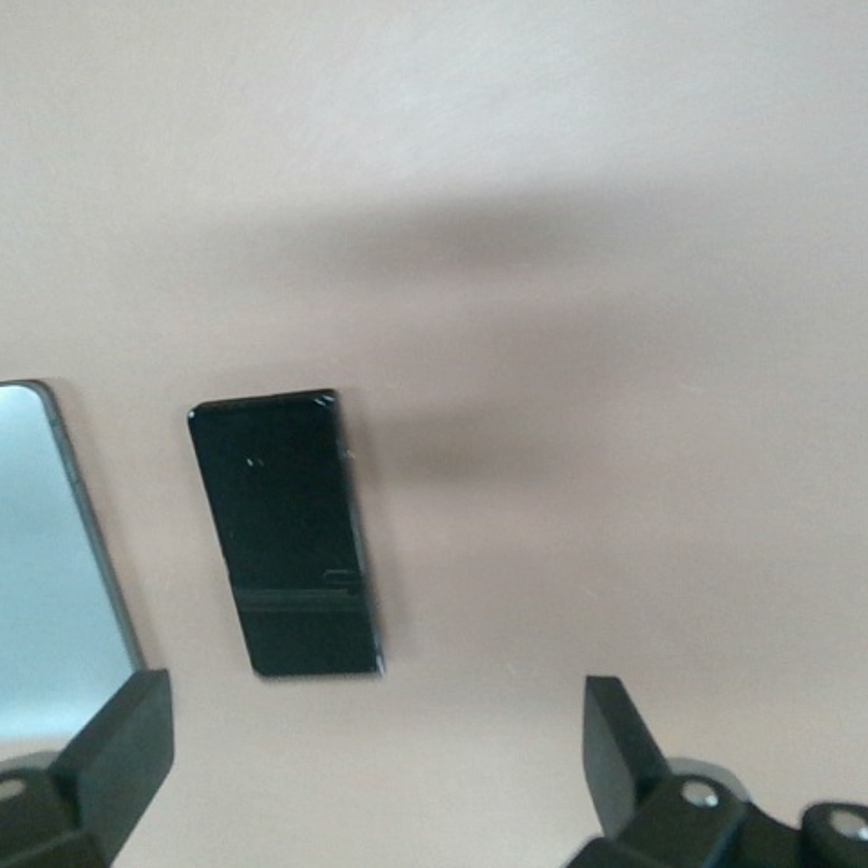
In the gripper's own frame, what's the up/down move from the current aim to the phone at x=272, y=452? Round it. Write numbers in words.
Up: three centimetres
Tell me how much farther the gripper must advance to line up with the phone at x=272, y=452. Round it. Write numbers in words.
Seventeen centimetres
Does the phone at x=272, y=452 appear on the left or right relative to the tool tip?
Left
